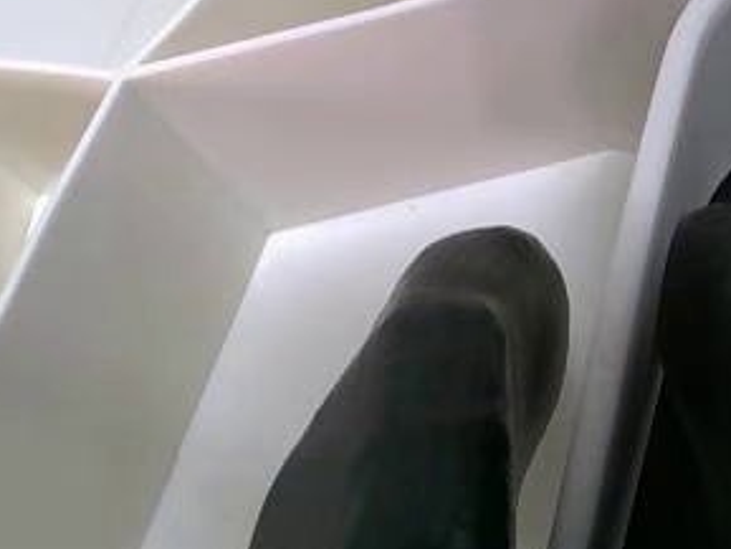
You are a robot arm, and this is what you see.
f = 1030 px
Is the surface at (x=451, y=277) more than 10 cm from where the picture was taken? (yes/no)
no

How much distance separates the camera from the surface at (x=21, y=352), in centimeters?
The surface at (x=21, y=352) sits about 12.5 cm away.

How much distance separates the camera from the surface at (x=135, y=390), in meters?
Looks like 0.139 m.

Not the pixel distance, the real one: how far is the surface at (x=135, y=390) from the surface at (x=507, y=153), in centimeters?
Straight line: 5.7 cm.

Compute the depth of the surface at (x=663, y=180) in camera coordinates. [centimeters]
That's 9.3 cm.

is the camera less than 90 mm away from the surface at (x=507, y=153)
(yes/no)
no

